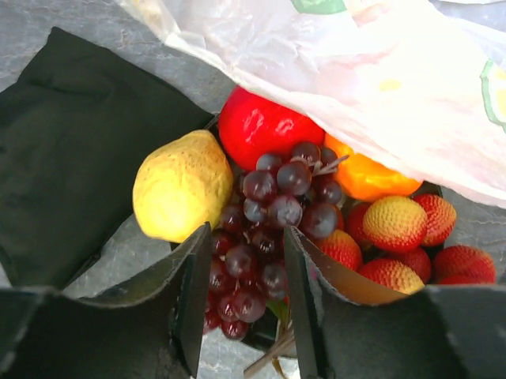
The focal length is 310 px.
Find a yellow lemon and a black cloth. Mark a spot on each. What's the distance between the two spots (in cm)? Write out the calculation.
Yellow lemon: at (185, 178), depth ≈ 20.1 cm
Black cloth: at (84, 114), depth ≈ 27.1 cm
Offset across the image ≈ 12.0 cm
Depth offset = 27.1 - 20.1 = 7.0 cm
Total distance = √(offset across the image² + depth offset²) = √(12.0² + 7.0²) = 13.9 cm
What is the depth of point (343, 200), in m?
0.237
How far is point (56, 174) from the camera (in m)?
0.273
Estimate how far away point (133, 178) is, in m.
0.274
